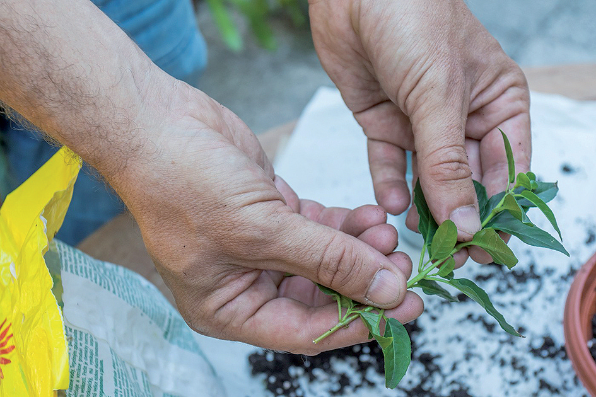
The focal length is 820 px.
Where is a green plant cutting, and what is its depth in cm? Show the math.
Position in the image: (443, 259)
Edges: (315, 343), (545, 182)
Apparent span = √((545 − 315)² + (343 − 182)²) = 281 px
True span ≈ 13.0 cm
Depth = focal length × true span ÷ apparent span = 820 × 13.0 ÷ 281 = 37.9 cm
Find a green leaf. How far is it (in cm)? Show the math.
Position in the image: (525, 232)
Edges: (492, 218), (568, 253)
Apparent span = √((568 − 492)² + (253 − 218)²) = 84 px
True span ≈ 3.8 cm
Depth = focal length × true span ÷ apparent span = 820 × 3.8 ÷ 84 = 37.1 cm
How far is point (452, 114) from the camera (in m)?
0.396
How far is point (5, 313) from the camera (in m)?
0.374
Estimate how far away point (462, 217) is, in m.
0.388
